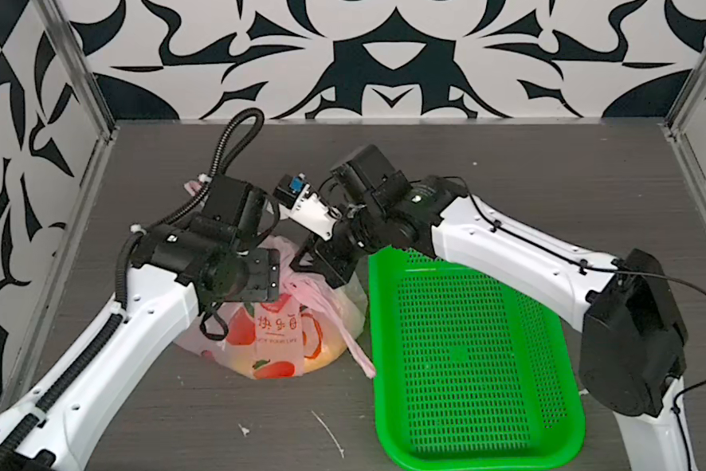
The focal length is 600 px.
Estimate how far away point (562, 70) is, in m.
1.206
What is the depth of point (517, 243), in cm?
58.5
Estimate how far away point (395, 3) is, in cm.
108.5
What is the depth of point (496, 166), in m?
1.200
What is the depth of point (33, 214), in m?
1.033
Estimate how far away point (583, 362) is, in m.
0.548
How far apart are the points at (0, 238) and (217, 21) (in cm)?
51.2
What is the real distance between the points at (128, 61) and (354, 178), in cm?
68.9
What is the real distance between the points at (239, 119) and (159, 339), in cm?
24.9
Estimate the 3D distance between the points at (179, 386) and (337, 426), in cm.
24.3
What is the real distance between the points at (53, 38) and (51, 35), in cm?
1.0
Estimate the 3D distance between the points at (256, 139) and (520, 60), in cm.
66.4
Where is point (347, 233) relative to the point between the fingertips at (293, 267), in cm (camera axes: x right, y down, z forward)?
7.8, -5.4, -9.2
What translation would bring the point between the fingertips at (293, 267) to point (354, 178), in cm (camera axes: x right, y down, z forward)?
8.8, -12.2, -13.6
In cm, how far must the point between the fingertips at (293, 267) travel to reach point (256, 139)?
21.1
